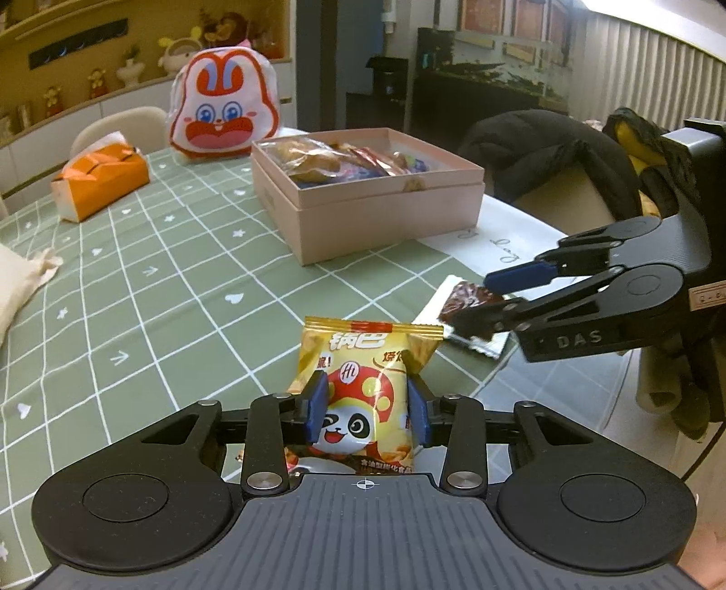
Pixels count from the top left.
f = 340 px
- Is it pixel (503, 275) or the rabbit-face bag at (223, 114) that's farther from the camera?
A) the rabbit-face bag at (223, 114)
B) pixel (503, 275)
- A) the rabbit-face bag at (223, 114)
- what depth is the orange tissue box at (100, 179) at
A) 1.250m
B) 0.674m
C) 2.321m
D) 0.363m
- D) 0.363m
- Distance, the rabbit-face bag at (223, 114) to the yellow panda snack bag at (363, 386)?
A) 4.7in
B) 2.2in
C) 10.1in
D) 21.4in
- D) 21.4in
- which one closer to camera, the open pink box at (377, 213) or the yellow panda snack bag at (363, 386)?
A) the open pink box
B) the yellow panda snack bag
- B) the yellow panda snack bag
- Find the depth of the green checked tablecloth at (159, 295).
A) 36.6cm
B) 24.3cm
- B) 24.3cm
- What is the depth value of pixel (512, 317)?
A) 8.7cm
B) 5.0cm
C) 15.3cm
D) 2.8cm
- C) 15.3cm
